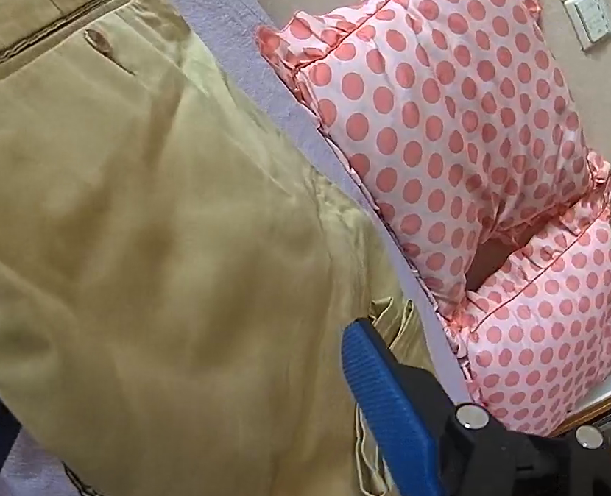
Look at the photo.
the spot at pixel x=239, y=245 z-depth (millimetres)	148
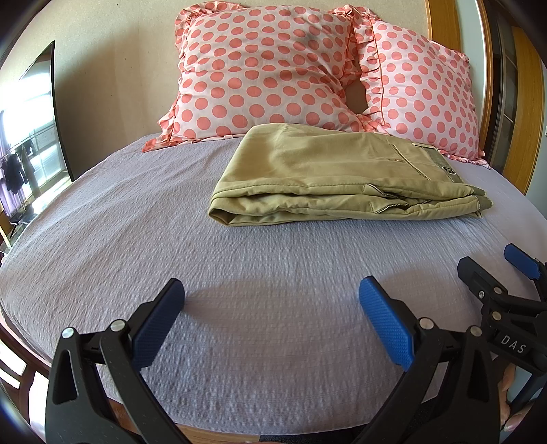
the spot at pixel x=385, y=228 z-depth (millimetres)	159
